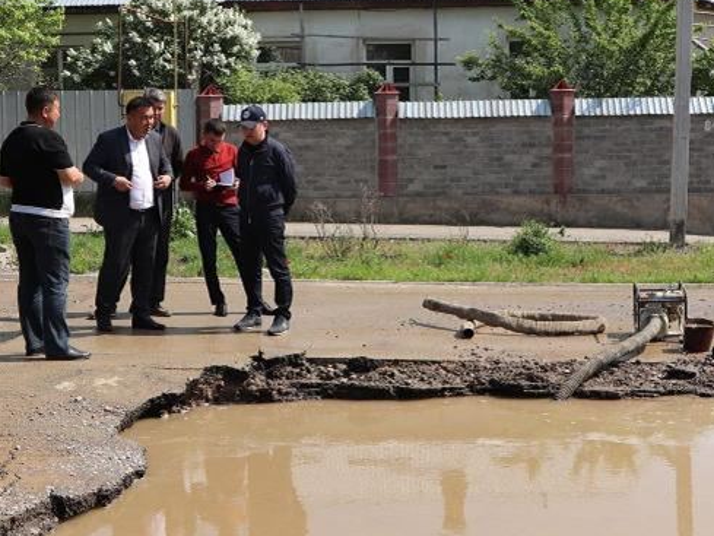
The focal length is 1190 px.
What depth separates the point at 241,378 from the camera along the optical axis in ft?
24.6

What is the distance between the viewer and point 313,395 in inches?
291

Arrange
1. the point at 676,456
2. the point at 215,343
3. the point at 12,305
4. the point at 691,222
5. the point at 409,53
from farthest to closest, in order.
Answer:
the point at 409,53 → the point at 691,222 → the point at 12,305 → the point at 215,343 → the point at 676,456

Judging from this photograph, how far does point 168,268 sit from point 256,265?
3.64 metres

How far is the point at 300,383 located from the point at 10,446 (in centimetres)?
206

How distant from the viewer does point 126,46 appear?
21676 mm

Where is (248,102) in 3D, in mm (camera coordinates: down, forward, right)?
(-2683, 19298, -1756)

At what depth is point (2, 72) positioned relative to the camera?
22.6 m

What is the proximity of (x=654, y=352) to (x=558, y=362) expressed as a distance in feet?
3.13

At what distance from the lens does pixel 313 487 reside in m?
5.68

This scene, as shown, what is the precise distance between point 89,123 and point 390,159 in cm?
503

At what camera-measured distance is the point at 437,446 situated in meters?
6.32

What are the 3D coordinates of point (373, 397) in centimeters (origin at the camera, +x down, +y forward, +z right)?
(80, 734, 10)

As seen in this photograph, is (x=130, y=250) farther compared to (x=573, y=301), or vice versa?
(x=573, y=301)

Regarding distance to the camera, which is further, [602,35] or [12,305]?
[602,35]

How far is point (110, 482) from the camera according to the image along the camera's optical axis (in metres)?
5.50

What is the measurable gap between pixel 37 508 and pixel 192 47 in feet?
55.8

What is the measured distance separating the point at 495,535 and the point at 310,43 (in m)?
20.8

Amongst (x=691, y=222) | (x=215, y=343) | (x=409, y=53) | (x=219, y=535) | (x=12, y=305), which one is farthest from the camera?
(x=409, y=53)

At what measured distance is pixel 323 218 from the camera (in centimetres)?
1588

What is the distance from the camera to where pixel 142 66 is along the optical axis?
21.6 m

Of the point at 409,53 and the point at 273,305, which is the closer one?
the point at 273,305

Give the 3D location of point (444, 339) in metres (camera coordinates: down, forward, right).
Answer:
(0.52, 8.66, 0.64)
